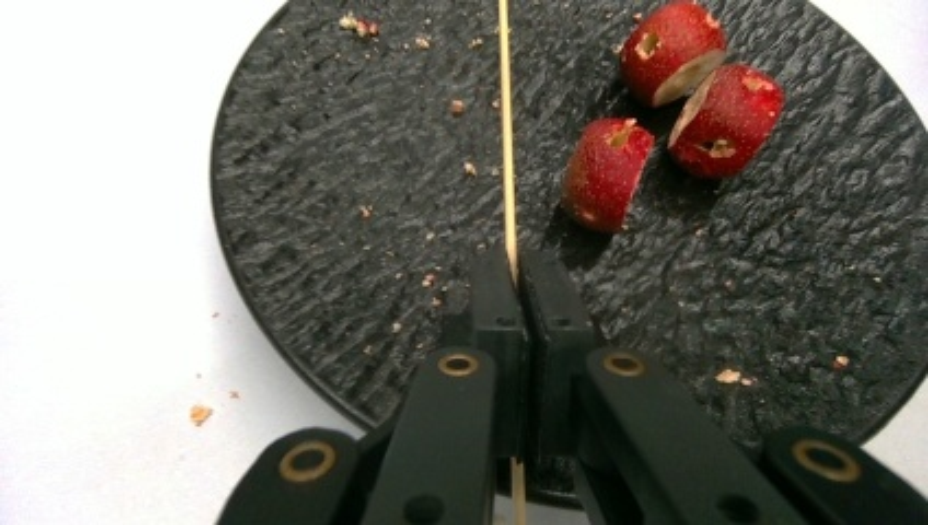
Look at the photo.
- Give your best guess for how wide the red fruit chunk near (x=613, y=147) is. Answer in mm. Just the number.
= 17
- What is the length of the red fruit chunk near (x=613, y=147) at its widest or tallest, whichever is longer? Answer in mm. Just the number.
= 27
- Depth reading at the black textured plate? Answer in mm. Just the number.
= 127
